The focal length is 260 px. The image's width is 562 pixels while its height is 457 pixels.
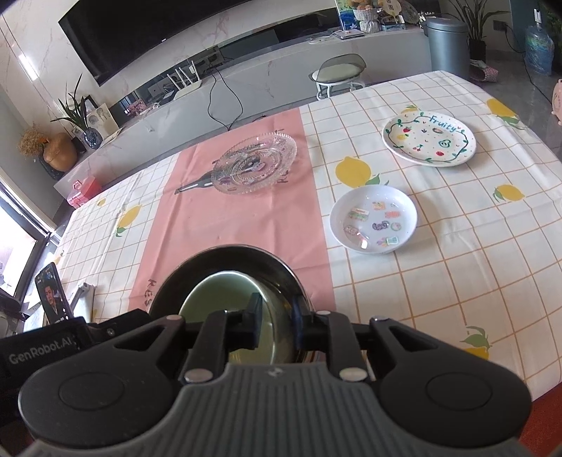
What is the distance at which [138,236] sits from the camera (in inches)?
16.93

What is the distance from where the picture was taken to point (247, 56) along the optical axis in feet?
4.510

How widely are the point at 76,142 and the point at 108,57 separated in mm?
903

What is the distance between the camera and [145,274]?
0.363 m

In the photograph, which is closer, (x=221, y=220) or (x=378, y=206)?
(x=378, y=206)

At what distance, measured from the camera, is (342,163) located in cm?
35.5

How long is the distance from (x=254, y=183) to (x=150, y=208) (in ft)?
0.740

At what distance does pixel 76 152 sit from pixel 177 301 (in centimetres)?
240.1

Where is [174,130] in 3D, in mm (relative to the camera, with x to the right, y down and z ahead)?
(-666, -696, 1525)

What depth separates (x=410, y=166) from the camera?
30.8 cm

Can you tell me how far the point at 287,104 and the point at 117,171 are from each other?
1345 mm

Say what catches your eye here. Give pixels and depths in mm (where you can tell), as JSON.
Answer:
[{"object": "green bowl", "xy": [218, 292], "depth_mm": 167}, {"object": "clear glass plate", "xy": [255, 165]}, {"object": "small white sticker dish", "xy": [374, 220], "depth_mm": 277}, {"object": "stand", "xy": [85, 302], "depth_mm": 373}]

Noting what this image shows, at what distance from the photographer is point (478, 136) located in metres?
0.295

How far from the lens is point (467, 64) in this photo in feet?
2.978

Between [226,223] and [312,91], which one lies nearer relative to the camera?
[226,223]

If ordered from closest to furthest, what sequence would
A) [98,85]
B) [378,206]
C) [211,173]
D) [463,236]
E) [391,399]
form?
[391,399] < [463,236] < [378,206] < [211,173] < [98,85]

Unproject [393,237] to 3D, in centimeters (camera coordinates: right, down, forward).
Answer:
(12.2, 0.0, 25.6)

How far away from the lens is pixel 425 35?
3.207 ft
